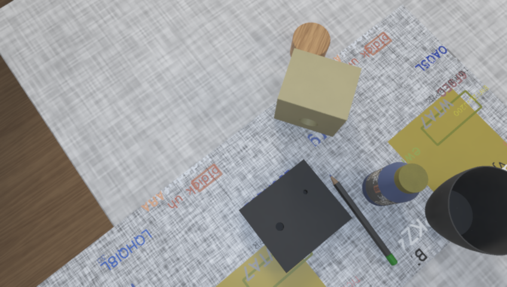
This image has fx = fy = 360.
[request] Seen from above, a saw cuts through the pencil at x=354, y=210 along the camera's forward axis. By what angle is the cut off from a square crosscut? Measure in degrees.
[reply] 56
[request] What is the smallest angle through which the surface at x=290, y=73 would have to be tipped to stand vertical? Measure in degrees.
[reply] 90
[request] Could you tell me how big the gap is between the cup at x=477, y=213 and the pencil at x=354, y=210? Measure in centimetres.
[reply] 5.8
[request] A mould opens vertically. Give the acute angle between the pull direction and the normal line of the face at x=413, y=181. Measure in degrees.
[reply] 0
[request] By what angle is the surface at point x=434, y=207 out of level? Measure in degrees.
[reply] 80
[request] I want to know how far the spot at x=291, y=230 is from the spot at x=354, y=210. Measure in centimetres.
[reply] 8.5
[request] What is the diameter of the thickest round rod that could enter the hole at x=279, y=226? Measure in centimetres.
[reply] 1.0
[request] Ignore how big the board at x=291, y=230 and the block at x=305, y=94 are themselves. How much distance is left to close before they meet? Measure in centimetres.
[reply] 4.4
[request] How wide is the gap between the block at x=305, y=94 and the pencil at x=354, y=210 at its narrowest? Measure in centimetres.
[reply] 5.1
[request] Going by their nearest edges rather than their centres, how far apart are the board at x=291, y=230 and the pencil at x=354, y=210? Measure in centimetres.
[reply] 0.7
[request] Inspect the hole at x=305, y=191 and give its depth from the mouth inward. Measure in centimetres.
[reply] 1.1
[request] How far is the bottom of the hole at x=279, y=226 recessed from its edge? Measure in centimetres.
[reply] 1.1
